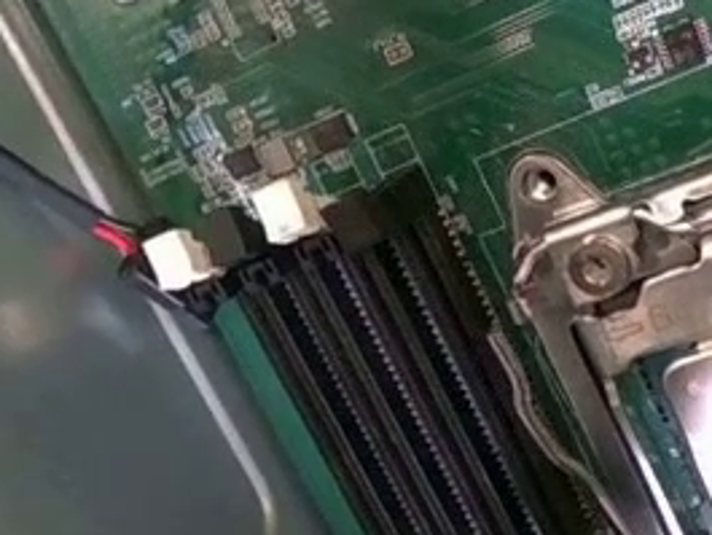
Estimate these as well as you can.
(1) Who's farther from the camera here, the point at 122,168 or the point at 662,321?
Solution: The point at 122,168.
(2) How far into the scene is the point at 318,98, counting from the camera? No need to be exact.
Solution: 16 centimetres.
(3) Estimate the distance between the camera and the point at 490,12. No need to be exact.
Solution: 15 centimetres.
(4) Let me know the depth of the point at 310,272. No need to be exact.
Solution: 17 centimetres.
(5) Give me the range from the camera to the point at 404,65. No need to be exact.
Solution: 15 centimetres.
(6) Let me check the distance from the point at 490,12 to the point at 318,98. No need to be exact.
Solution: 3 centimetres.
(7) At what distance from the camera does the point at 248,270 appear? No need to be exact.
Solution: 16 centimetres.
